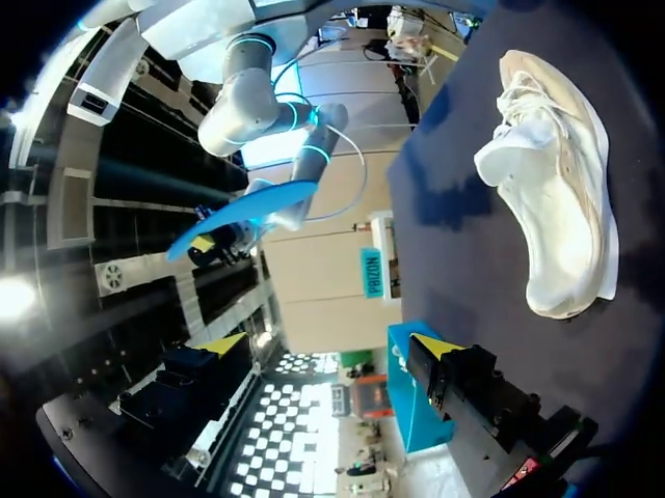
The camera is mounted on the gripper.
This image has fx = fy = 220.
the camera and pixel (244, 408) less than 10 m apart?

Yep

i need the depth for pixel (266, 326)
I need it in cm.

771.7 cm, roughly.

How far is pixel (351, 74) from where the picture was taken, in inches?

Estimated at 74.3 in.

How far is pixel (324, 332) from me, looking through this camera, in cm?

269.3 cm, roughly.

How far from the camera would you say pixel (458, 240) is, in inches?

The depth is 17.5 in.

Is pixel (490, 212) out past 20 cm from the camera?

Yep

